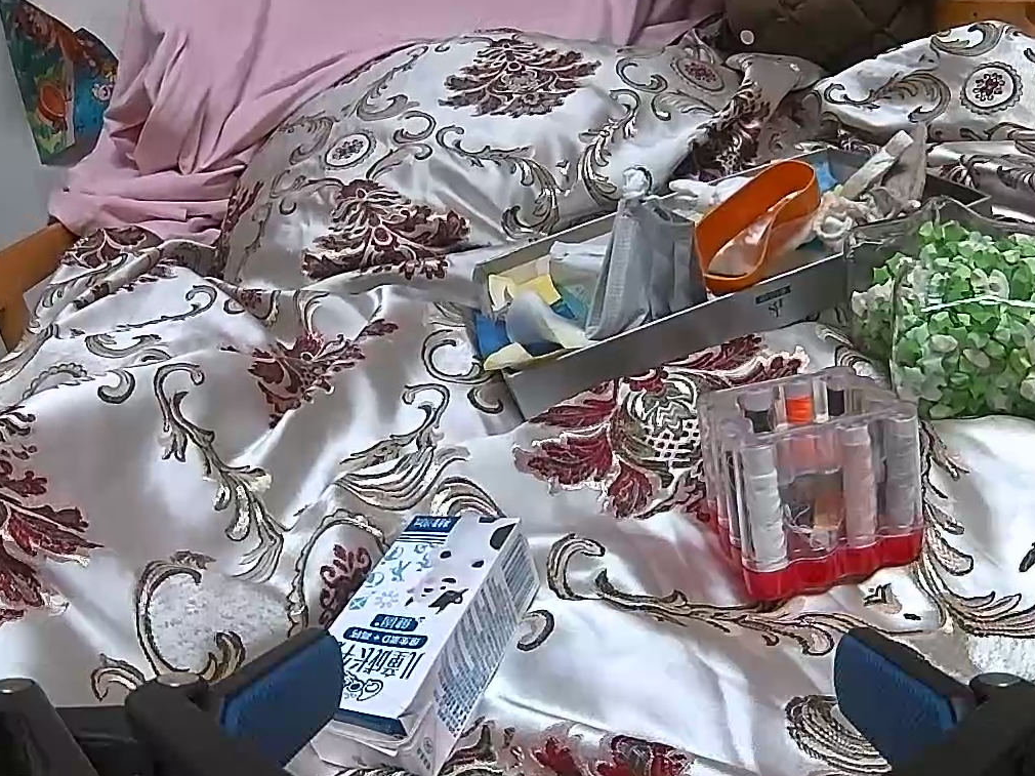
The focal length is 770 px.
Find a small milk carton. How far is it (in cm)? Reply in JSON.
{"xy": [437, 630], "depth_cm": 26.6}
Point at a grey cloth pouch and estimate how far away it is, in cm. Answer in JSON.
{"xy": [642, 267], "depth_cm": 44.0}
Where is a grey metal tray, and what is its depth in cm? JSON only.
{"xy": [682, 333], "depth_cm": 45.1}
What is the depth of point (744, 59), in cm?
79.9
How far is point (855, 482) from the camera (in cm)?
28.1
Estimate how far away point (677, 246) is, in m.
0.426
